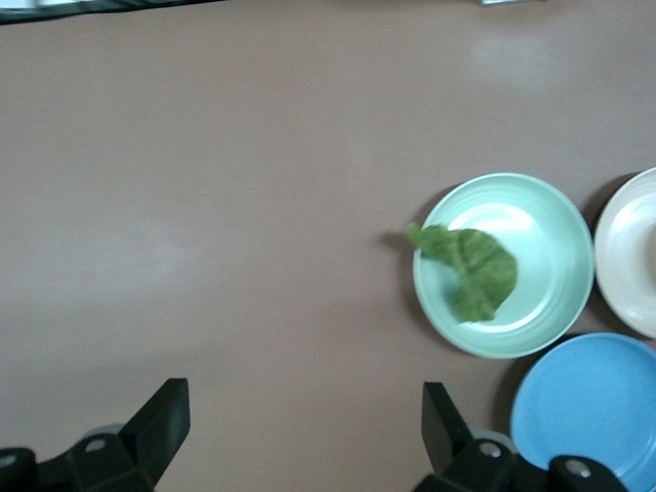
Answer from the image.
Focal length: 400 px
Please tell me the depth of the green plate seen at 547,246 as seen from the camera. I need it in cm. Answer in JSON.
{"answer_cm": 43.4}
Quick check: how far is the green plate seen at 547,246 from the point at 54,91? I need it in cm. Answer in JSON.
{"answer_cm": 55.5}
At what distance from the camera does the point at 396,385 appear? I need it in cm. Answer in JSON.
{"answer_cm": 43.9}
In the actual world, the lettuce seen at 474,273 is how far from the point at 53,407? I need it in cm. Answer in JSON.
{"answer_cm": 46.9}
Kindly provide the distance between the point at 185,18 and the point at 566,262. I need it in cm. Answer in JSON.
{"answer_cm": 49.1}
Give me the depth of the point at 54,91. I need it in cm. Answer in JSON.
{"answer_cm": 41.6}
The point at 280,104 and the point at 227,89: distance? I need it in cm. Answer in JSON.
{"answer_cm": 5.9}
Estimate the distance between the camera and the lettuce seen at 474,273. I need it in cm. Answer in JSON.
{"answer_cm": 42.6}
